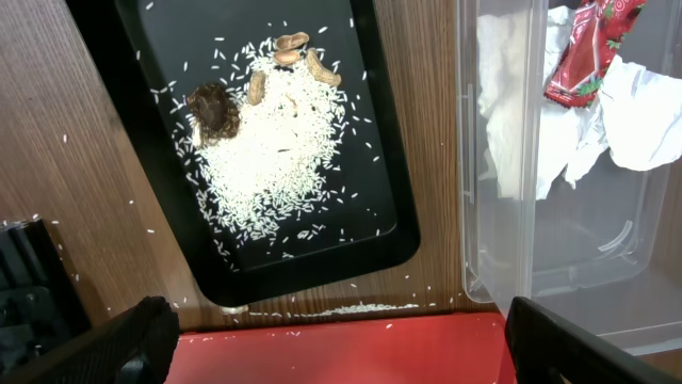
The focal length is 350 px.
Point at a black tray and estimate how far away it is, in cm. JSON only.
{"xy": [172, 31], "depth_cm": 25.7}
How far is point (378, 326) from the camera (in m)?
0.357
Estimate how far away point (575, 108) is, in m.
0.263
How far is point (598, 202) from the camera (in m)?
0.323
